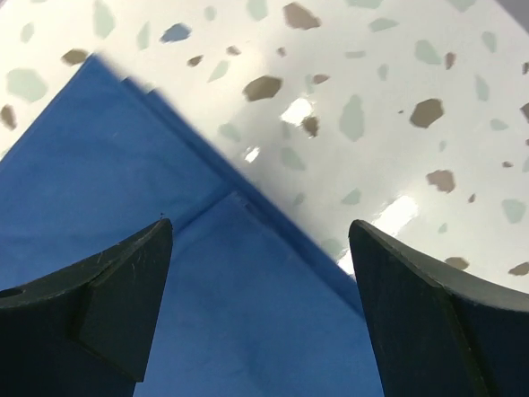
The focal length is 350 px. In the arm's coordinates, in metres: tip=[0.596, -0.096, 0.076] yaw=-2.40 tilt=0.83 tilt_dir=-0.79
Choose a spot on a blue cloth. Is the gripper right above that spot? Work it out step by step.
Blue cloth: pixel (261, 315)
Where the gripper would land: (265, 214)
Offset right in the picture ≈ -0.004 m
Offset up in the picture ≈ -0.062 m
Picture right, in the arm's axes = (cos(yaw), sin(yaw)) = (cos(-2.40), sin(-2.40)) = (-0.737, -0.675)
Picture up, in the arm's axes = (-sin(yaw), cos(yaw)) = (0.675, -0.737)
Move = offset right × picture right + offset up × picture up = -0.004 × (-0.737, -0.675) + (-0.062) × (0.675, -0.737) = (-0.039, 0.048) m
Goal = tip + move = (0.596, -0.096) + (-0.039, 0.048) = (0.557, -0.048) m
Distance to move = √((-0.039)² + 0.048²) = 0.062 m
Lined up (within 0.02 m)? 0.062 ≥ 0.02, so no
